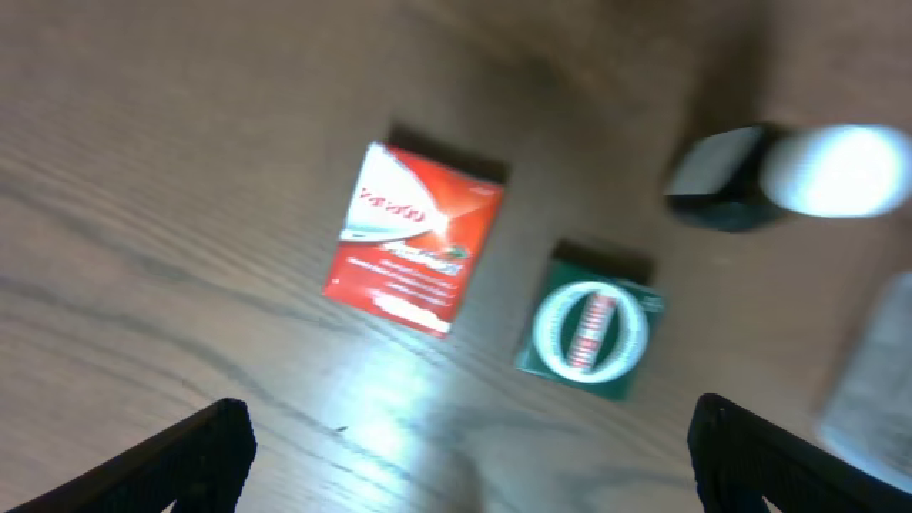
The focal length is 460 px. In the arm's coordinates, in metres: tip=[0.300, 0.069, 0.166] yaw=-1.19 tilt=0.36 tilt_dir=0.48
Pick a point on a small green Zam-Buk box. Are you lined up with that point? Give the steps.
Small green Zam-Buk box: at (600, 311)
Where the gripper would land: (466, 293)
Offset right in the picture ≈ 0.071 m
Offset up in the picture ≈ -0.009 m
Picture right, in the arm's axes = (cos(yaw), sin(yaw)) = (cos(-1.19), sin(-1.19)) = (0.372, -0.928)
Picture up, in the arm's axes = (-sin(yaw), cos(yaw)) = (0.928, 0.372)
Move = offset right · picture right + offset up · picture up = 0.071 · (0.372, -0.928) + (-0.009) · (0.928, 0.372) = (0.018, -0.069) m
Goal = tip + move = (0.300, 0.069) + (0.018, -0.069) = (0.318, 0.000) m
Distance to move = √(0.018² + (-0.069)²) = 0.071 m
Lined up (within 0.02 m)? 0.071 ≥ 0.02, so no
